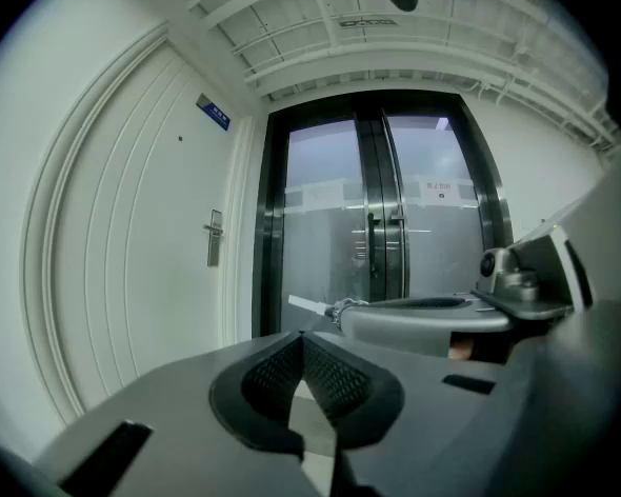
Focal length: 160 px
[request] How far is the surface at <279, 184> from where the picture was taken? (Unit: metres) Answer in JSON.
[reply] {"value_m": 1.303}
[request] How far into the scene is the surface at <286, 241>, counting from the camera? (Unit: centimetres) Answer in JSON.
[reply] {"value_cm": 122.5}
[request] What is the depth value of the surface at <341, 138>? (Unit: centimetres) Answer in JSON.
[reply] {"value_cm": 119.6}
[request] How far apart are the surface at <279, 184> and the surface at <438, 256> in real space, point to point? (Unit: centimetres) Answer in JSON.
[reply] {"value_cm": 131.5}
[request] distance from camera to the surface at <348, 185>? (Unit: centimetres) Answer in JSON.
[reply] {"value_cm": 113.0}
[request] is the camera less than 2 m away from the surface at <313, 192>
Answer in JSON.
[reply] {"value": true}
